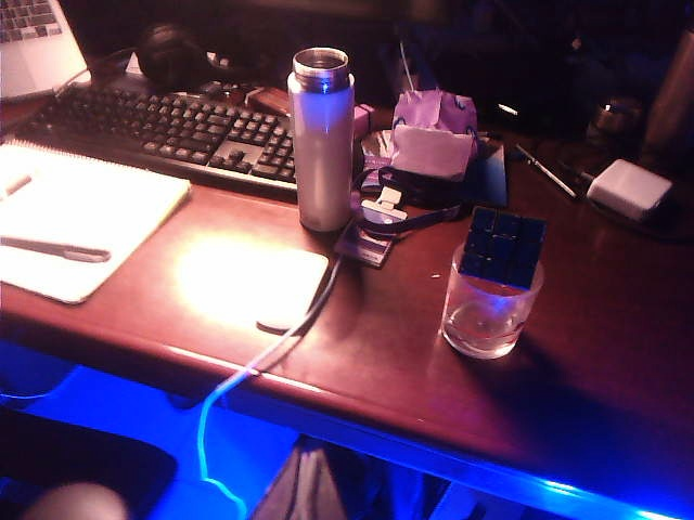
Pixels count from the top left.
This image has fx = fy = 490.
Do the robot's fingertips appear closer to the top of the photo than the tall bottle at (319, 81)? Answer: no
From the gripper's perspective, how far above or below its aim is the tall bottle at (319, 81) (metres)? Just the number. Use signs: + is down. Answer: -0.001
